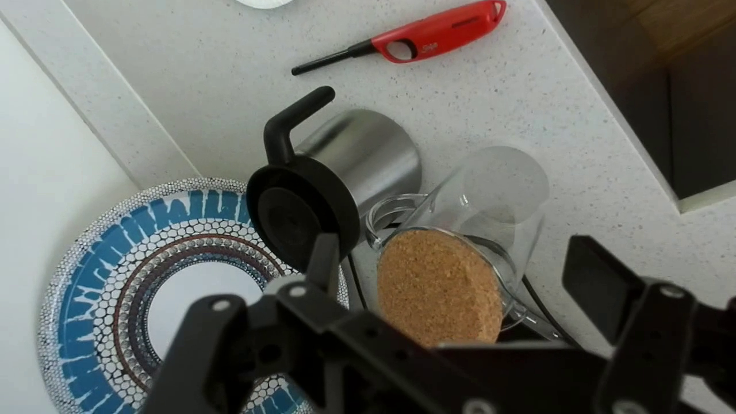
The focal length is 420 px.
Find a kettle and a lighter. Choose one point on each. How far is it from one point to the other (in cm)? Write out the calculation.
Kettle: pixel (376, 154), depth ~ 49.7 cm
Lighter: pixel (451, 31), depth ~ 42.0 cm
Gap in the image plane ~ 13.4 cm
Depth gap = 49.7 - 42.0 = 7.7 cm
Straight-line distance = sqrt(gap in the image plane**2 + depth gap**2) = sqrt(13.4**2 + 7.7**2) = 15.5 cm
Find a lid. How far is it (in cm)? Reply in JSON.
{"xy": [438, 287], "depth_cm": 30.8}
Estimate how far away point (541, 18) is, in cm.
39.7
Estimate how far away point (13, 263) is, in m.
0.61
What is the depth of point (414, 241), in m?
0.33
